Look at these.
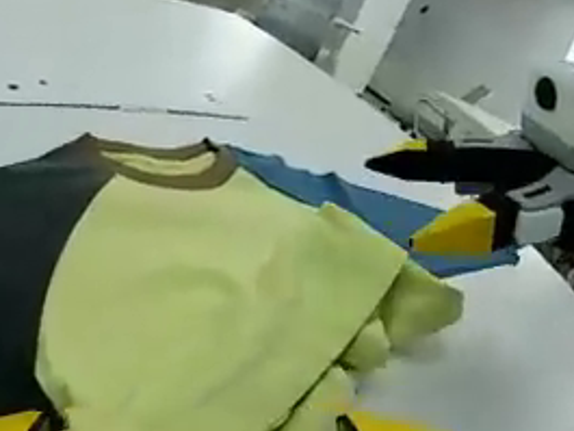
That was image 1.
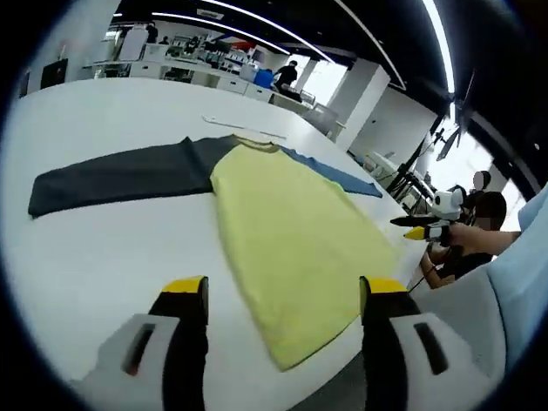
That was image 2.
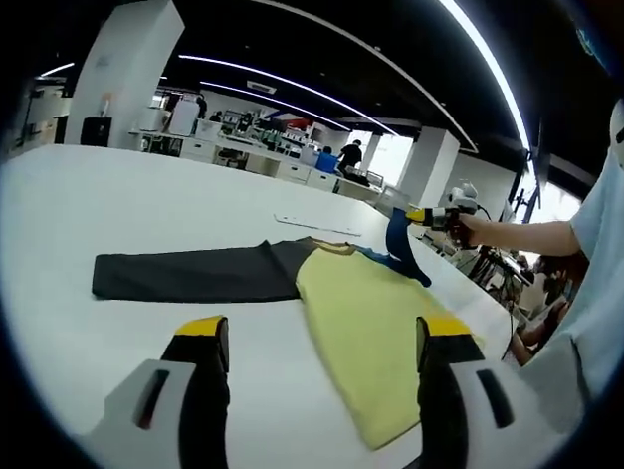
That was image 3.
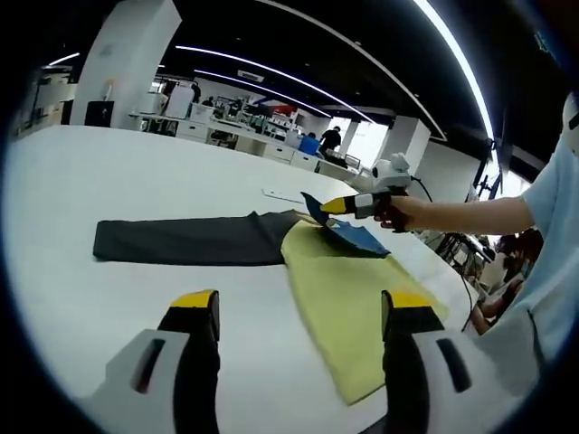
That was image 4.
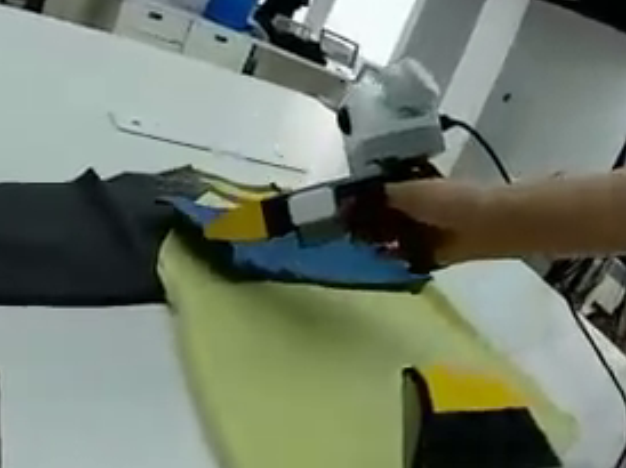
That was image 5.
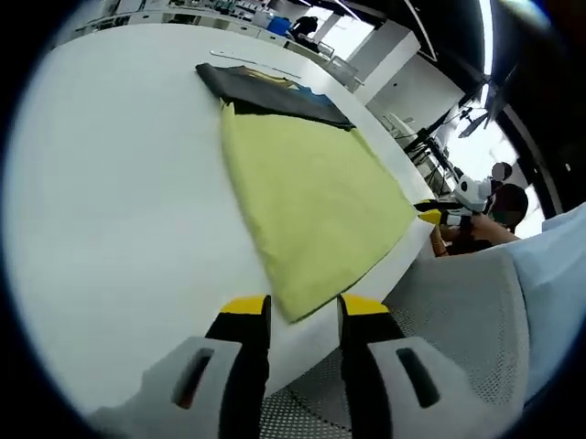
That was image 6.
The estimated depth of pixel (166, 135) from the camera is 0.139 m.
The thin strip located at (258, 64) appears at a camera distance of 0.384 m.
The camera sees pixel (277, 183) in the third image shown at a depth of 0.989 m.
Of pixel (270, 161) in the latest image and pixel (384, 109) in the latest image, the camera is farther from pixel (384, 109) in the latest image.
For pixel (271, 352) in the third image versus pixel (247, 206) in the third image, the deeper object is pixel (247, 206) in the third image.
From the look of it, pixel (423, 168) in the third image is 3.971 m from the camera.
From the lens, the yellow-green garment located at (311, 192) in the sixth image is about 0.206 m away.
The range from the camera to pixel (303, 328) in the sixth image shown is 0.124 m.
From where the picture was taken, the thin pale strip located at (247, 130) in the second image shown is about 0.515 m away.
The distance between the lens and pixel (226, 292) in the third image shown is 0.259 m.
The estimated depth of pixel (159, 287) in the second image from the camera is 0.132 m.
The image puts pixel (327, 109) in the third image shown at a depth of 5.618 m.
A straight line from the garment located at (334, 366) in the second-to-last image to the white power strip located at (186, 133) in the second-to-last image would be 0.391 m long.
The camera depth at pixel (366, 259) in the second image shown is 0.292 m.
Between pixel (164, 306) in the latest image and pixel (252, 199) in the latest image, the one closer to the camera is pixel (164, 306) in the latest image.
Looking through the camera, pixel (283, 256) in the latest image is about 0.147 m away.
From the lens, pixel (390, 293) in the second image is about 0.078 m away.
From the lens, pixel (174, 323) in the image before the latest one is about 0.290 m away.
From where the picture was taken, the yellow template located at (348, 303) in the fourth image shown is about 0.266 m away.
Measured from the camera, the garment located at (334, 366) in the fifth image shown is 0.332 m away.
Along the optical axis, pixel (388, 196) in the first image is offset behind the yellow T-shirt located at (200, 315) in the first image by 0.293 m.
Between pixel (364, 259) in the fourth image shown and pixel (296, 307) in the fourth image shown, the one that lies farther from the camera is pixel (364, 259) in the fourth image shown.
